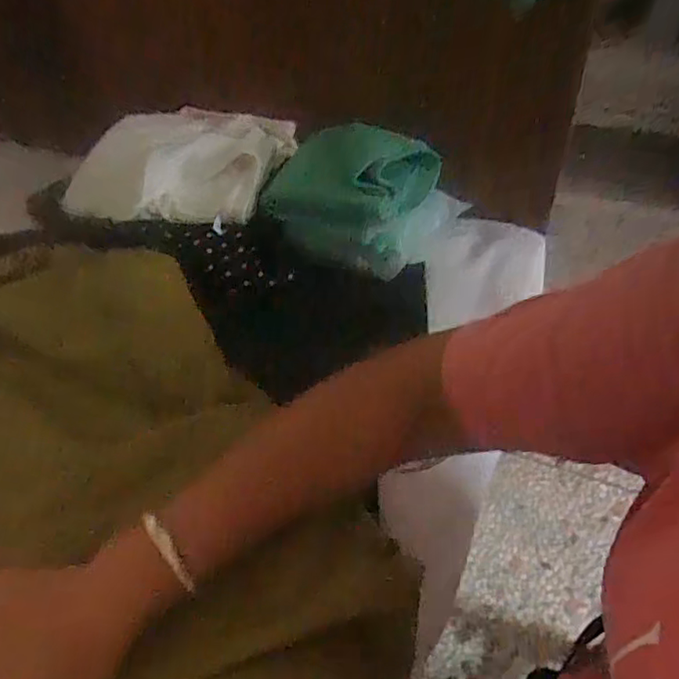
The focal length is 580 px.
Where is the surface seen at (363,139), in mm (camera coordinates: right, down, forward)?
(23, -194, 570)

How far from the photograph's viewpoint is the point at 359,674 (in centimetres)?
32.9

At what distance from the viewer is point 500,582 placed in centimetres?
94.0

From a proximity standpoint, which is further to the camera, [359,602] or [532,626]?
[532,626]

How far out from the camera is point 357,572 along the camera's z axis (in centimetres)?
35.4

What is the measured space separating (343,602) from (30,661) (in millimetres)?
181

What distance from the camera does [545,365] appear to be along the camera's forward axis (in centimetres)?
29.9

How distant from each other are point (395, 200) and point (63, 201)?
416 millimetres

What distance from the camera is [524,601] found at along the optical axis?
0.92 m

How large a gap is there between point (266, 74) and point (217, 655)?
58.4 centimetres

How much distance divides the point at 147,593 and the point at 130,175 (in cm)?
50.1

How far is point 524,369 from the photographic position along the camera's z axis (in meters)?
0.30

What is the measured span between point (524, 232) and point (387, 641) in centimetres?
47.6

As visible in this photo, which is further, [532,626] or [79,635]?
[532,626]

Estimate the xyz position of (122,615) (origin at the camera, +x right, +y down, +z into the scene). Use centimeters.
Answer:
(-12.9, 16.4, 33.9)

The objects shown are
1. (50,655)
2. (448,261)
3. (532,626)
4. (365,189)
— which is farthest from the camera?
(532,626)

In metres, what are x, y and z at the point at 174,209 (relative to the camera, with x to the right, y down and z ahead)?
(-0.183, -0.144, 0.641)

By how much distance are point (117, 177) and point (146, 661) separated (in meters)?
0.54

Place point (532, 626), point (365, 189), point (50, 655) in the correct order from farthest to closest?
point (532, 626)
point (365, 189)
point (50, 655)

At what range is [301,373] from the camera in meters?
0.65

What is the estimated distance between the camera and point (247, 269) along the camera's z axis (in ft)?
2.03

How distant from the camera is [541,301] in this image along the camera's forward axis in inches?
12.32

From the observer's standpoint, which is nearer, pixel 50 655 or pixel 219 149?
pixel 50 655
